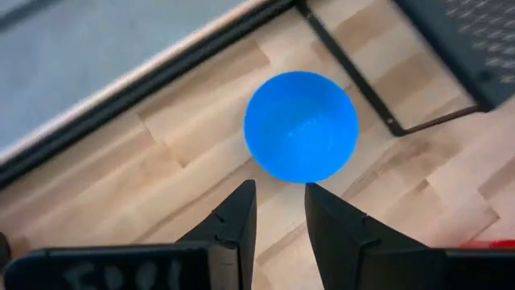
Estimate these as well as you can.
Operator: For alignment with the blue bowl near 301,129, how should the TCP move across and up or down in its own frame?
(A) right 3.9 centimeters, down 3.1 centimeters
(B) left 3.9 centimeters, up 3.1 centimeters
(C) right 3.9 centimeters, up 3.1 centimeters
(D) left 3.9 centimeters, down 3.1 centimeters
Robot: (A)
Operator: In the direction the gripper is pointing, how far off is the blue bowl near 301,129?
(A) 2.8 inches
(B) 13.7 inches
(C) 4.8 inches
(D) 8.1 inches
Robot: (D)
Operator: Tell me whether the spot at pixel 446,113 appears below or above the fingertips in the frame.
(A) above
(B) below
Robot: (A)
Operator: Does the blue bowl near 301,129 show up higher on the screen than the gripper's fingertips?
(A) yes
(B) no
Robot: (A)
